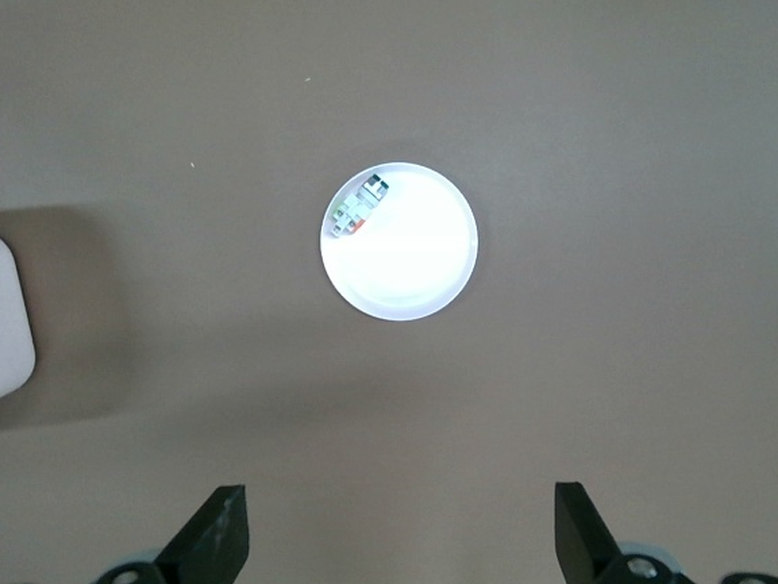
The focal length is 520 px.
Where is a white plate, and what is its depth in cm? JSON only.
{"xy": [407, 264], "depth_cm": 62.9}
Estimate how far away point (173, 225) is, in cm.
61.5
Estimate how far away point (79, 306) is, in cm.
62.1
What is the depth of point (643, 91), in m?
0.624
